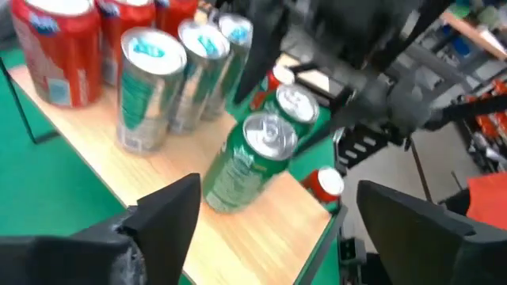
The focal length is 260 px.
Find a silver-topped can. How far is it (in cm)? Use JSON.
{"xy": [154, 51], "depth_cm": 21.4}
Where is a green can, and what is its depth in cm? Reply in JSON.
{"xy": [256, 153], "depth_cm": 22.0}
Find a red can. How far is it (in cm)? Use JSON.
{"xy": [57, 24], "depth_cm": 21.1}
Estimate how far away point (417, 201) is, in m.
0.08
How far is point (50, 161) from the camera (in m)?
0.38
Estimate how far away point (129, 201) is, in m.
0.27
